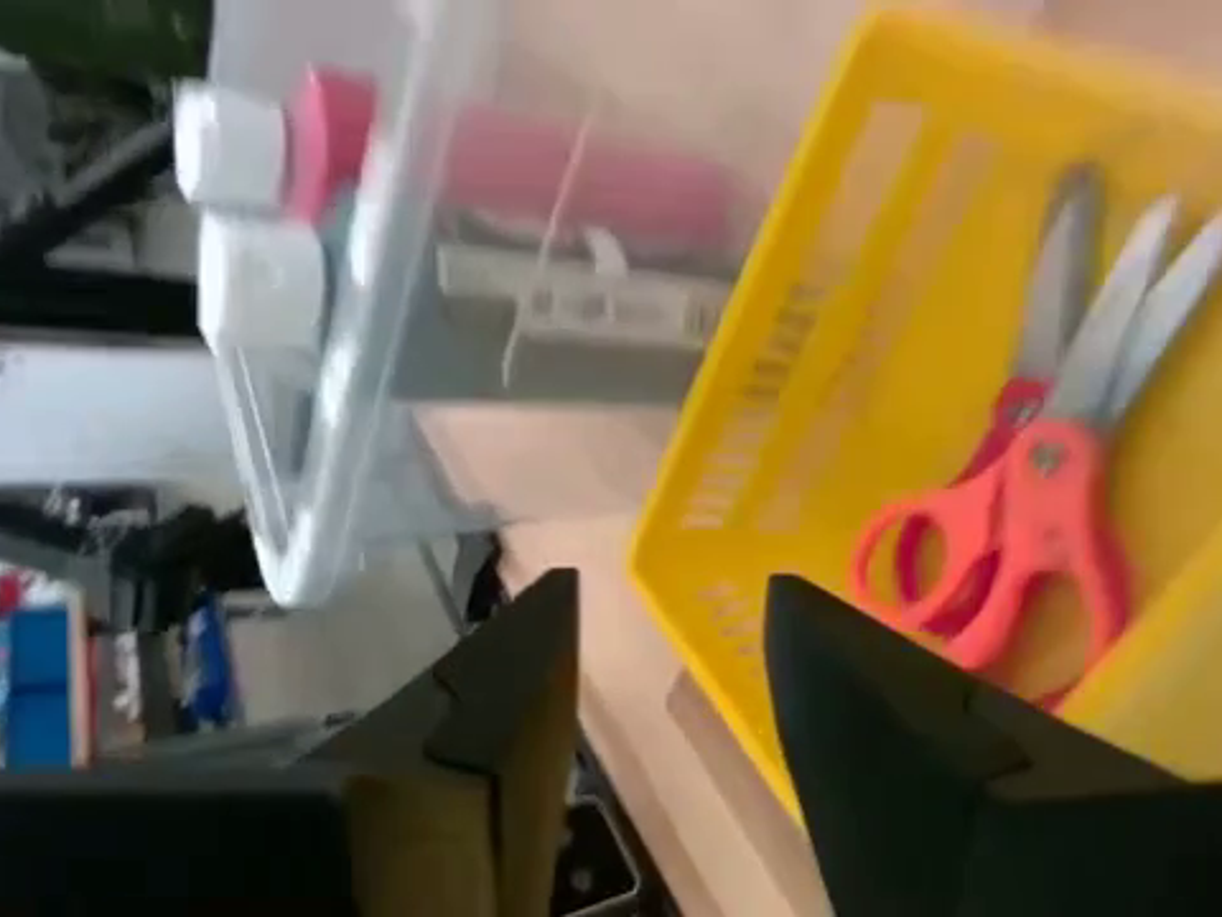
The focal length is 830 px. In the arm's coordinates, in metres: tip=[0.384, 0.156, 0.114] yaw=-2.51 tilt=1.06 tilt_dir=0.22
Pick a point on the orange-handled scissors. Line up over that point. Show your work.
Orange-handled scissors: at (1022, 513)
Spot straight below the gripper: (1147, 549)
Error right in the picture ≈ -0.021 m
Error up in the picture ≈ 0.007 m
Picture right, in the arm's axes = (cos(yaw), sin(yaw)) = (cos(-2.51), sin(-2.51)) = (-0.807, -0.590)
Picture up, in the arm's axes = (-sin(yaw), cos(yaw)) = (0.590, -0.807)
Move = error right × picture right + error up × picture up = -0.021 × (-0.807, -0.590) + 0.007 × (0.590, -0.807) = (0.021, 0.007) m
Goal = tip + move = (0.384, 0.156) + (0.021, 0.007) = (0.405, 0.163) m
Length of the move = √(0.021² + 0.007²) = 0.022 m
Lined up already (within 0.02 m)? 0.022 ≥ 0.02, so no
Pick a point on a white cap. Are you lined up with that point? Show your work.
White cap: at (225, 123)
Spot straight below the gripper: (1147, 549)
Error right in the picture ≈ -0.136 m
Error up in the picture ≈ 0.102 m
Picture right, in the arm's axes = (cos(yaw), sin(yaw)) = (cos(-2.51), sin(-2.51)) = (-0.807, -0.590)
Picture up, in the arm's axes = (-sin(yaw), cos(yaw)) = (0.590, -0.807)
Move = error right × picture right + error up × picture up = -0.136 × (-0.807, -0.590) + 0.102 × (0.590, -0.807) = (0.170, -0.002) m
Goal = tip + move = (0.384, 0.156) + (0.170, -0.002) = (0.554, 0.154) m
Length of the move = √(0.170² + (-0.002)²) = 0.170 m
Lined up (within 0.02 m)? 0.170 ≥ 0.02, so no
